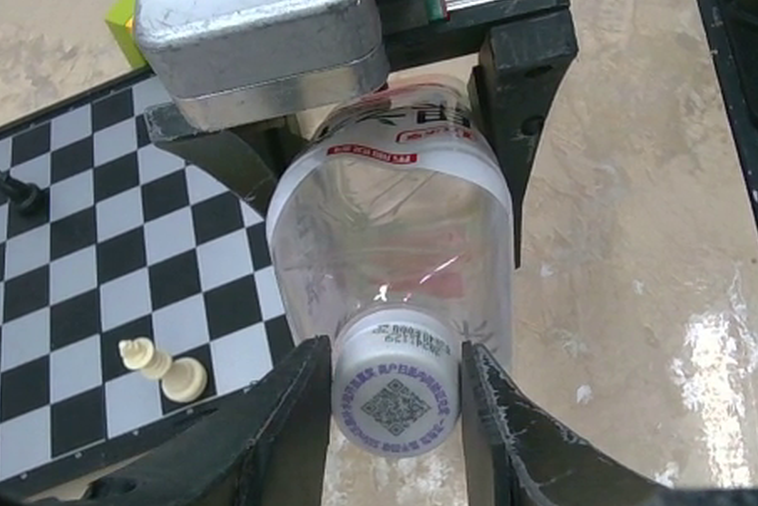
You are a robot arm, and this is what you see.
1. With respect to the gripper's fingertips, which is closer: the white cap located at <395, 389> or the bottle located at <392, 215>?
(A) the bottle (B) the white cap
B
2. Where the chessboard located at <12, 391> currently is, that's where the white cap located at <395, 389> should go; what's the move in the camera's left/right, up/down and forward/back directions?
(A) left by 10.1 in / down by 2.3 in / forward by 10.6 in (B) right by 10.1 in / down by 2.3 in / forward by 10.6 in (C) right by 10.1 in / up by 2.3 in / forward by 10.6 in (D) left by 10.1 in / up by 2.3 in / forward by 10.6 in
A
